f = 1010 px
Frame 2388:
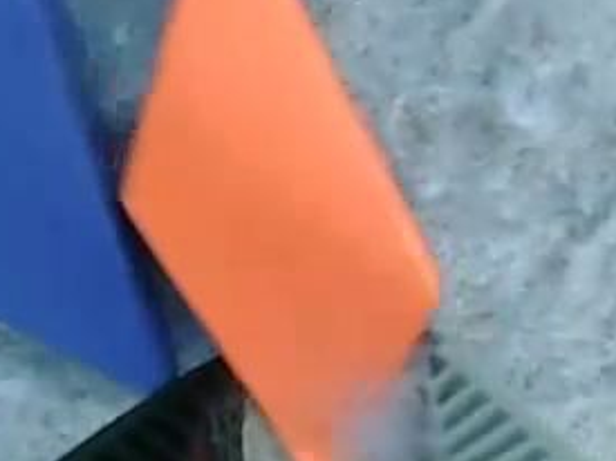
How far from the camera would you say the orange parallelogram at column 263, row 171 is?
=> I'd estimate 10.4cm.
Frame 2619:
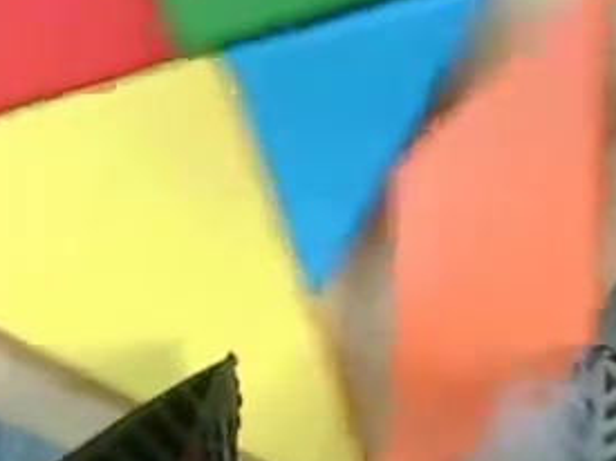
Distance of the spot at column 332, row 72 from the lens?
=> Close to 12.3cm.
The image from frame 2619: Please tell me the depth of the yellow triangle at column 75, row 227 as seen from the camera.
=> Depth: 13.4cm.
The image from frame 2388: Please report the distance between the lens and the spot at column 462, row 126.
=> The camera is 11.1cm from the spot at column 462, row 126.
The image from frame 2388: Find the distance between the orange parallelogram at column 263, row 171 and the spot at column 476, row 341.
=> Estimated: 3.6cm.
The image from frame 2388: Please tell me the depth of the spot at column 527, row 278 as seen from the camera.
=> Somewhere near 11.8cm.
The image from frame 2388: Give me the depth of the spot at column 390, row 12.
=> I'd say 10.6cm.
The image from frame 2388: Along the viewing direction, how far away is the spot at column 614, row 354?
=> 12.2cm.
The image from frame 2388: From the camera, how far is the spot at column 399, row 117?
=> Around 11.0cm.
